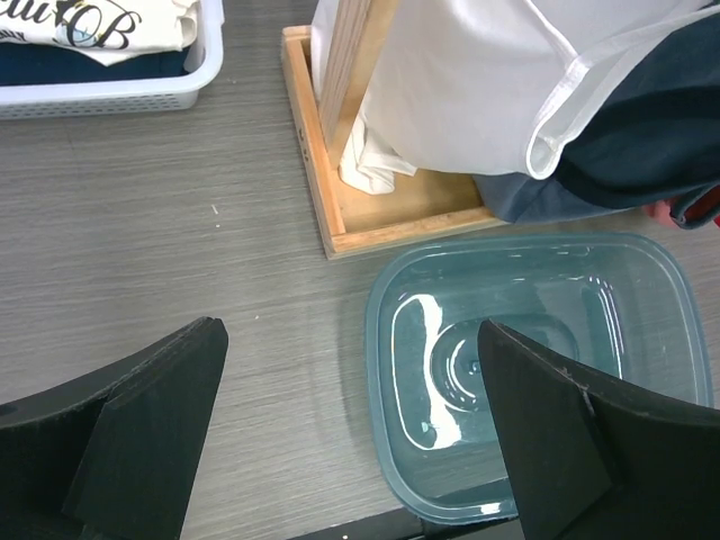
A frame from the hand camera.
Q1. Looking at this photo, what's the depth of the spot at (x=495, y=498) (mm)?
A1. 448

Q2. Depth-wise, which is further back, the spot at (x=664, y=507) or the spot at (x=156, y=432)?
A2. spot at (x=156, y=432)

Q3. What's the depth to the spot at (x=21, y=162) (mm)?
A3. 424

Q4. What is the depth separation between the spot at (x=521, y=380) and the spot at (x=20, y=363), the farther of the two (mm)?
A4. 288

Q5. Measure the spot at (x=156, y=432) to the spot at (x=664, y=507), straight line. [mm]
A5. 97

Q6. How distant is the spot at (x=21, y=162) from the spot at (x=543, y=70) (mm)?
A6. 467

